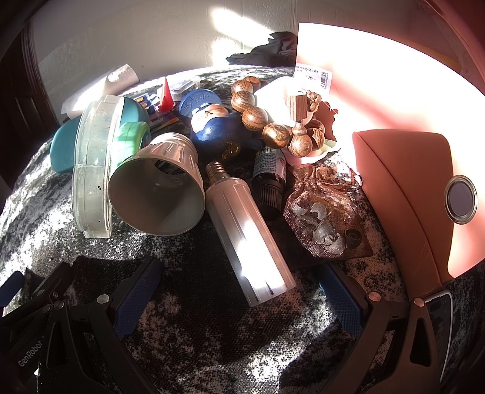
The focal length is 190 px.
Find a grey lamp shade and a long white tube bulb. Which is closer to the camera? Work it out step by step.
Grey lamp shade: pixel (161, 188), depth ~ 13.1 cm
Long white tube bulb: pixel (249, 230), depth ~ 9.1 cm
Comparison: 9.1 < 13.1
Answer: long white tube bulb
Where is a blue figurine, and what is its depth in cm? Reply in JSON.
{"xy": [212, 121], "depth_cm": 12.8}
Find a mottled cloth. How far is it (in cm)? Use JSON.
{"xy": [212, 333], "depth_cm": 8.0}
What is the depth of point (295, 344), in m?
0.07
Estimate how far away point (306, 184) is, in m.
0.13
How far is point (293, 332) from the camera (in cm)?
7.8
